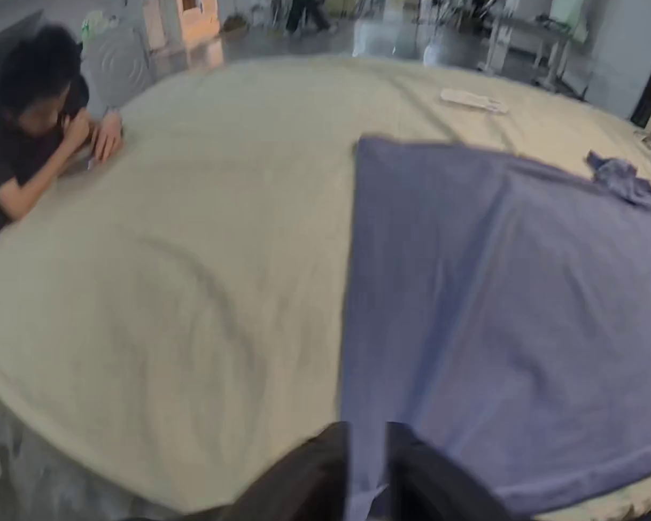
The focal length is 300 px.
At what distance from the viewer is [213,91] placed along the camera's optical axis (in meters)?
0.713

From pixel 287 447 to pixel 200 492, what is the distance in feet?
0.249

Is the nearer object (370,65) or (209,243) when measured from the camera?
(209,243)

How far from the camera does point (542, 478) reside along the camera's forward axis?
0.141 m

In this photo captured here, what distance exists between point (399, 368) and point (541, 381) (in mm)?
124

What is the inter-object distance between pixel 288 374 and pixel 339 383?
0.129 ft

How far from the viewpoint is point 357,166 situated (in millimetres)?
395

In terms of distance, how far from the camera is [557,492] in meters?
0.130

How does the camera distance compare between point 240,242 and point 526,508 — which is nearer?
point 526,508

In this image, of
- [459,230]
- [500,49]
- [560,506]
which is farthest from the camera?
[500,49]

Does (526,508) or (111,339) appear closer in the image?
(526,508)

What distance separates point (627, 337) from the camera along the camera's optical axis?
20.2 centimetres

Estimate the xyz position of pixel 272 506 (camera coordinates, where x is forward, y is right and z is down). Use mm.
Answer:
(54, -15, 56)

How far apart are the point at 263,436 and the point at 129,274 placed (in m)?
0.235

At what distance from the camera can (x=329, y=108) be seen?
54.2cm

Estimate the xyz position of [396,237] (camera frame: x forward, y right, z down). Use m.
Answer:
(0.305, 0.072, -0.024)

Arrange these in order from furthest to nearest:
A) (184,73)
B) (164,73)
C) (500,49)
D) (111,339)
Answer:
(164,73), (500,49), (184,73), (111,339)

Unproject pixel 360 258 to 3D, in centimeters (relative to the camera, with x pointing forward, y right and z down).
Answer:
(28.8, 3.3, -0.2)

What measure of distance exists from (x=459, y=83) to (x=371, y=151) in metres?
0.513

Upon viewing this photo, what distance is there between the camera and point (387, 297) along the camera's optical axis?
257 millimetres

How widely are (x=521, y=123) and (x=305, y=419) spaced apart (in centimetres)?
68.3

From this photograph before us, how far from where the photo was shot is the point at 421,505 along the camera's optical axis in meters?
0.055

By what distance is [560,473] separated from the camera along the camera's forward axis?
13.9cm
